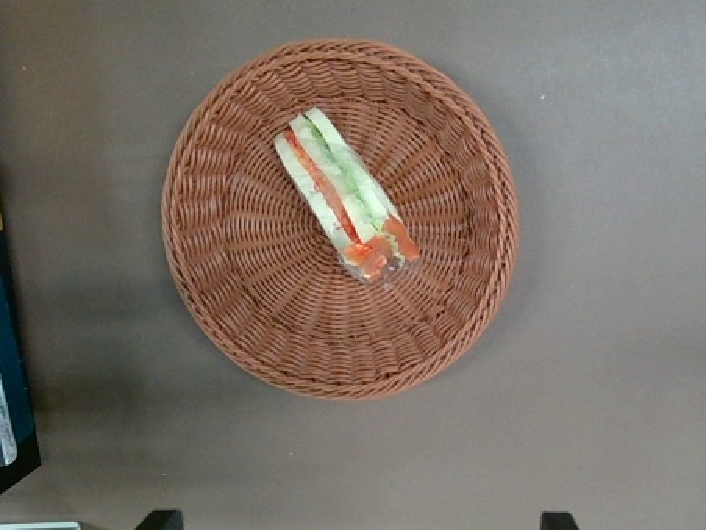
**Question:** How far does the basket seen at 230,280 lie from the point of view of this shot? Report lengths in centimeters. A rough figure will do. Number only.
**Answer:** 54

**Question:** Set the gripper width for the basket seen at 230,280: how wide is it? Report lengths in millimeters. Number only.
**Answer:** 290

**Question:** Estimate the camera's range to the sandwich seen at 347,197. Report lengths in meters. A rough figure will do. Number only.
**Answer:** 0.44

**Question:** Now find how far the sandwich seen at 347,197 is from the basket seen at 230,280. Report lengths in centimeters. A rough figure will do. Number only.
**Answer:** 17

